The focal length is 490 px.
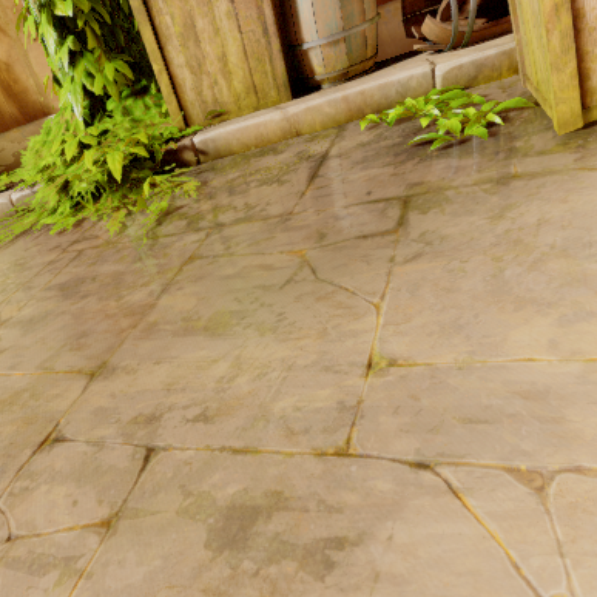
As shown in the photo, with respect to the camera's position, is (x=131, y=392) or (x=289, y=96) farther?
(x=289, y=96)

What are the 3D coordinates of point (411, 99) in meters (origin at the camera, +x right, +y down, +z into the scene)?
(0.62, -1.12, 3.17)

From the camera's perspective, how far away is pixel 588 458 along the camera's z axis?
89cm

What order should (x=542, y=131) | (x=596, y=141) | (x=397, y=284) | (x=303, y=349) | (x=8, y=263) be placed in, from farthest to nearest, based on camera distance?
(x=8, y=263), (x=542, y=131), (x=596, y=141), (x=397, y=284), (x=303, y=349)

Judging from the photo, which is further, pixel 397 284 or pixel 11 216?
pixel 11 216

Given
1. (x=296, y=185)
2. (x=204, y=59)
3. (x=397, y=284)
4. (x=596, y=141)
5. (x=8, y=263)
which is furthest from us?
(x=204, y=59)

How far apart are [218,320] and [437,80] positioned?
222cm

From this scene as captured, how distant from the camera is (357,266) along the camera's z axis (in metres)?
1.69

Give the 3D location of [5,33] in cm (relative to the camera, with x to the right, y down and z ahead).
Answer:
(-244, -216, 419)

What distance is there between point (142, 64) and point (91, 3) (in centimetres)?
47

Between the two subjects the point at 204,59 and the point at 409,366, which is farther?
the point at 204,59

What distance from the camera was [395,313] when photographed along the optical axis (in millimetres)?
1400

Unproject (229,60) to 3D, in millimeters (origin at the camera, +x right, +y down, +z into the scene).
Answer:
(-481, -1520, 3468)

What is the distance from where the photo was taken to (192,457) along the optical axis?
109 centimetres

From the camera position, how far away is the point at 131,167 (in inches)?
134

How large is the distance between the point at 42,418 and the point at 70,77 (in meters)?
3.34

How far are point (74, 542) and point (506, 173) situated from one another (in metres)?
1.88

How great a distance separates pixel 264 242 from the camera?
2041 mm

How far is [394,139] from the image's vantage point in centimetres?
272

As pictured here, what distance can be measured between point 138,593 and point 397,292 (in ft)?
3.42

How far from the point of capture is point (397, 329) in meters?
1.34

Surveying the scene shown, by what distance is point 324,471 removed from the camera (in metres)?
0.98

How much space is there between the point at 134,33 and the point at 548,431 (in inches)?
156
